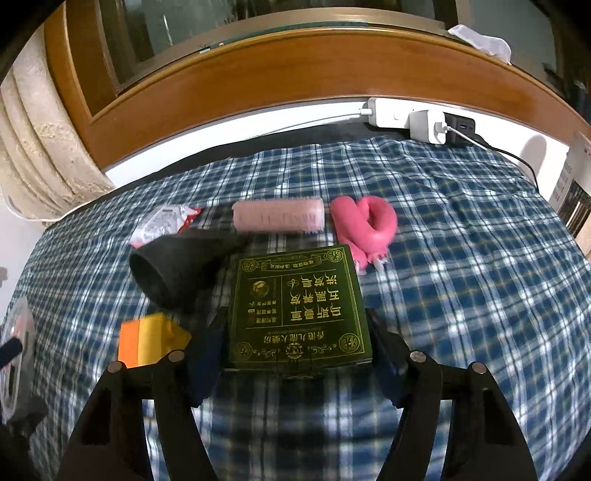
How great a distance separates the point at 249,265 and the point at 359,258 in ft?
0.222

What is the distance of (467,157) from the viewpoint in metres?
0.224

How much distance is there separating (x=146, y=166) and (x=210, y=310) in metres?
0.352

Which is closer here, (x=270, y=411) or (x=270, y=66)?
(x=270, y=411)

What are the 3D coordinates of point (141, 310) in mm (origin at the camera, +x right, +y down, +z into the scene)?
(-129, 49, 152)

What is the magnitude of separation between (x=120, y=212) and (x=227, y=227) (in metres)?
0.227

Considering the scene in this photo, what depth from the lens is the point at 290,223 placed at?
0.168 m

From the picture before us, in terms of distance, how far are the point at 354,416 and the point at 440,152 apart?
302 millimetres

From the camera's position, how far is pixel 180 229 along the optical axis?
194 mm

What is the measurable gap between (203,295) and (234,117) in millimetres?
271

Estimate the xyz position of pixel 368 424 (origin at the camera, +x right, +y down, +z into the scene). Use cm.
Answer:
(3.6, 8.7, 8.5)

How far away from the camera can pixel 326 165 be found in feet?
0.786

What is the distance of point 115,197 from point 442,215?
0.509 metres

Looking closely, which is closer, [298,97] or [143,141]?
[298,97]

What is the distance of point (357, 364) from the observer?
0.083m

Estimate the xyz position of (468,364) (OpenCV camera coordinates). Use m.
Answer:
(0.098, 0.065, 0.090)

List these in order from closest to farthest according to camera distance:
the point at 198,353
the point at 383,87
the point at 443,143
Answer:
the point at 198,353
the point at 443,143
the point at 383,87

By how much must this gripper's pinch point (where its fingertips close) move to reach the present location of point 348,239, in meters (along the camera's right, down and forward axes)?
(0.033, -0.044, 0.016)

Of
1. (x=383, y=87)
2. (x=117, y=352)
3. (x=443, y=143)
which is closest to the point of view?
(x=117, y=352)

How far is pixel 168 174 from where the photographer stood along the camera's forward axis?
31.4 centimetres

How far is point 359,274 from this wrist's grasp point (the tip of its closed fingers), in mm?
48

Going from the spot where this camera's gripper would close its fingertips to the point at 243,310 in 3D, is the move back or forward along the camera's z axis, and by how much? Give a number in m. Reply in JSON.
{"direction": "back", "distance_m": 0.025}

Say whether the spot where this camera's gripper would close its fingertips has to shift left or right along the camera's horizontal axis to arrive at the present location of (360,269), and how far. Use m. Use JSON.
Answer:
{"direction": "right", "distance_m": 0.041}

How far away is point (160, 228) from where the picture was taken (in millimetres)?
175

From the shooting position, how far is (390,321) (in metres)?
0.121

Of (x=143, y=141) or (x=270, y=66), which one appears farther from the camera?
(x=143, y=141)

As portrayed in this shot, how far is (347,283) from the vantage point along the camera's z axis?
0.353ft
